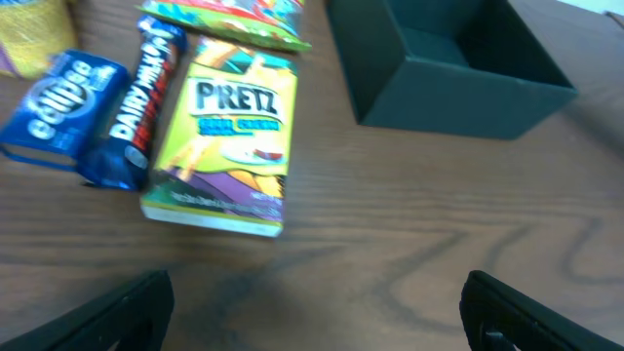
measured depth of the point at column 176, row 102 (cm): 24
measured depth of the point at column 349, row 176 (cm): 26
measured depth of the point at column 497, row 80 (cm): 26
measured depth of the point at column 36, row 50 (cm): 20
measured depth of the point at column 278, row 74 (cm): 25
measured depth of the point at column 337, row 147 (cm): 27
